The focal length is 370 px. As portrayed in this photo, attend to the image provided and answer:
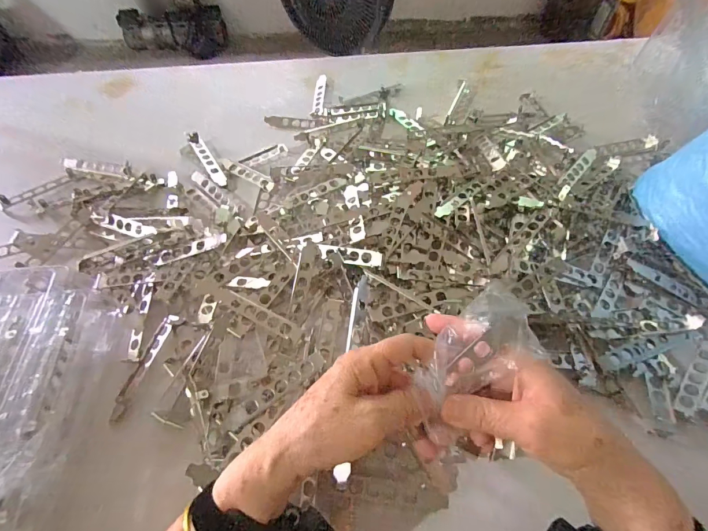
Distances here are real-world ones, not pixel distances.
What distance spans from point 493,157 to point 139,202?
0.519 meters

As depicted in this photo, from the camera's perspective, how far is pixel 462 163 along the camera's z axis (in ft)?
1.790

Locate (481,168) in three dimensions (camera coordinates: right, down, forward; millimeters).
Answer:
(188, -143, 539)

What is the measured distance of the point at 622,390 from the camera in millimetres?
382

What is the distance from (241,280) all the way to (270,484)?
9.93 inches

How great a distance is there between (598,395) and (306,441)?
0.318 m

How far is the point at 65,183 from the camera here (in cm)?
57.5

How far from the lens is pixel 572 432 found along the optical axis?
0.246 metres

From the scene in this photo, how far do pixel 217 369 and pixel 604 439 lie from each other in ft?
1.118

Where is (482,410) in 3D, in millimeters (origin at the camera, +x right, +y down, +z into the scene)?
(95, 107, 272)

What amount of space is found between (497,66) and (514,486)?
0.723 m

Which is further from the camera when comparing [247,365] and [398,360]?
[247,365]

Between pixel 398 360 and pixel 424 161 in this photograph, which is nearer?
pixel 398 360

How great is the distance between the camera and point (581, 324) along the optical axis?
1.344ft

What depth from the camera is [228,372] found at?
0.382 meters

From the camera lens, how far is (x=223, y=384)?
37.7 centimetres

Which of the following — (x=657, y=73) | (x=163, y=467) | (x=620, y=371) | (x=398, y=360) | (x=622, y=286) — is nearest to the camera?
(x=398, y=360)

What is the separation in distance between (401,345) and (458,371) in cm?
5.2

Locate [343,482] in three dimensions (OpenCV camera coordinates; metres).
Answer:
(-0.009, 0.191, 0.324)

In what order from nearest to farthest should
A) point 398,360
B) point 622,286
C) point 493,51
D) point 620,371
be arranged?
point 398,360 < point 620,371 < point 622,286 < point 493,51

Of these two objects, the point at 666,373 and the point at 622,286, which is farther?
the point at 622,286

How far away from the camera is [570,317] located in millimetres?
413

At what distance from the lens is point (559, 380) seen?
0.276 meters
